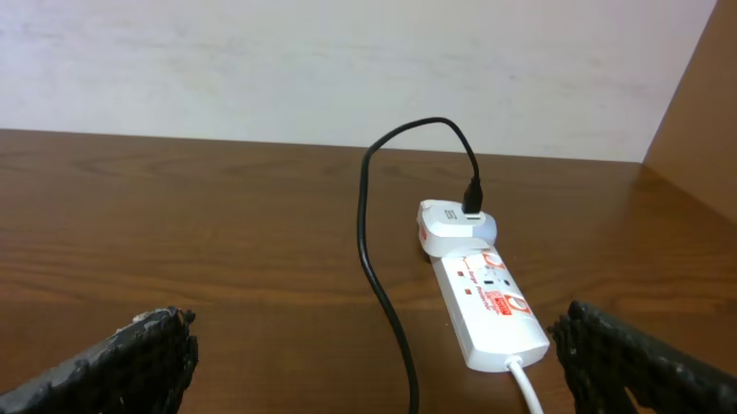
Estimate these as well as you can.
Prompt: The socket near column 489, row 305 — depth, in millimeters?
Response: 296 millimetres.

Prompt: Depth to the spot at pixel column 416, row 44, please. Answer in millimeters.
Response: 546 millimetres.

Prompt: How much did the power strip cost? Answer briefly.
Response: Can't tell from the photo.

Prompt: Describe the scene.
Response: A white power strip with red printing lies on a brown wood-grain surface, with a white adapter plugged into its far end. A dark cable rises from the adapter and curves down toward the bottom of the view. Two dark gripper fingers show at the lower edges, and a pale wall is behind.

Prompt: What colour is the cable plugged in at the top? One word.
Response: Black

